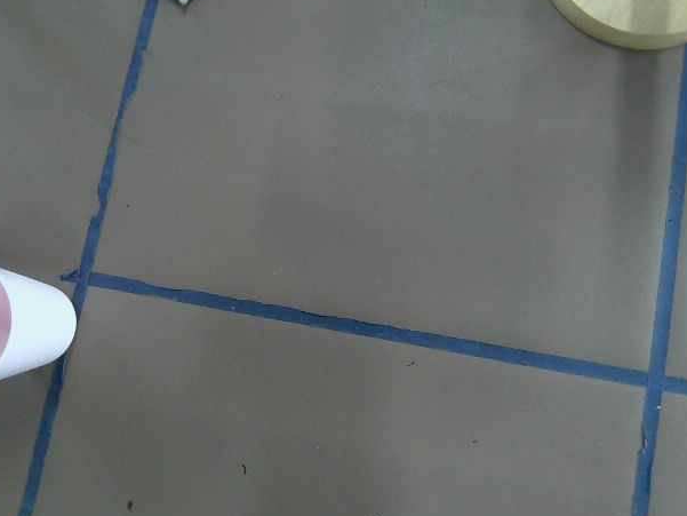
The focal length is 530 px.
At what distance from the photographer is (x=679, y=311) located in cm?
35.2

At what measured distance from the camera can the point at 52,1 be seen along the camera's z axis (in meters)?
0.408

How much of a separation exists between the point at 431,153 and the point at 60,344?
0.286 meters

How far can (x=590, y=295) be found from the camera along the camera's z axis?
0.357 metres

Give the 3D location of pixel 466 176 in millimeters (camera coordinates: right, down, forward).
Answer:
(87, -57, 372)

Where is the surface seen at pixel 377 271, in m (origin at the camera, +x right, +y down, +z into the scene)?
(0.024, 0.010, 0.367)

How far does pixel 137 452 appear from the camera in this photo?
1.188 feet

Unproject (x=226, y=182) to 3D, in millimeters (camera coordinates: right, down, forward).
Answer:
(-84, -55, 382)

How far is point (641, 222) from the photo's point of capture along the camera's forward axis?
36.1 cm

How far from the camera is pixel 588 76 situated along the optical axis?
375mm

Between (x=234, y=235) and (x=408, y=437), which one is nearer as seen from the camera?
(x=408, y=437)

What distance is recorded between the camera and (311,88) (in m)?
0.387

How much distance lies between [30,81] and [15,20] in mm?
55

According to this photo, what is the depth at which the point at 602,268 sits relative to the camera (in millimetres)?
358

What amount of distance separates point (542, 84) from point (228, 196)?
23.8 cm

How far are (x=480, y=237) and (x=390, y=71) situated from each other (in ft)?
0.450

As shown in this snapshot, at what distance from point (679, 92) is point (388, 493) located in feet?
1.120

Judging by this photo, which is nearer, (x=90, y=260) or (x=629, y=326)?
(x=629, y=326)

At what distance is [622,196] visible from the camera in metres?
0.363

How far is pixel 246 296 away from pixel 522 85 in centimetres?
24.7
